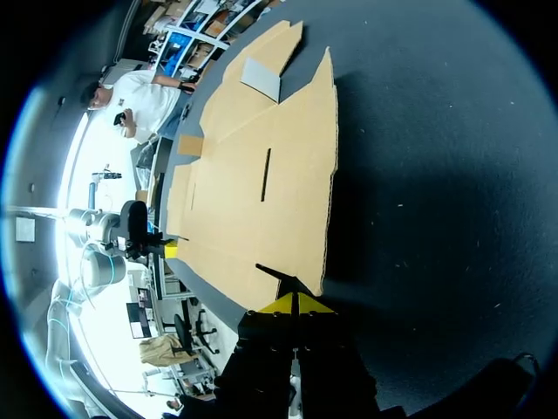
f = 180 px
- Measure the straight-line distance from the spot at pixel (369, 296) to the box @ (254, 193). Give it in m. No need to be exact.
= 0.11
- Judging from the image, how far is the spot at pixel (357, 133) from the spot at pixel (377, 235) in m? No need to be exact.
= 0.06
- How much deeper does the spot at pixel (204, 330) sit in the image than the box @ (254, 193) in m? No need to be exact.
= 2.11
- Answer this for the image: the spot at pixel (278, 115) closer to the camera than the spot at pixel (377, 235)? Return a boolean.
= False
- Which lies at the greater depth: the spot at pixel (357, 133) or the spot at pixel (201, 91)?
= spot at pixel (201, 91)
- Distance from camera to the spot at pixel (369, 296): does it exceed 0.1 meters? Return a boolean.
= False
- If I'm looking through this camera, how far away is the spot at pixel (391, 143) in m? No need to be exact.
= 0.08
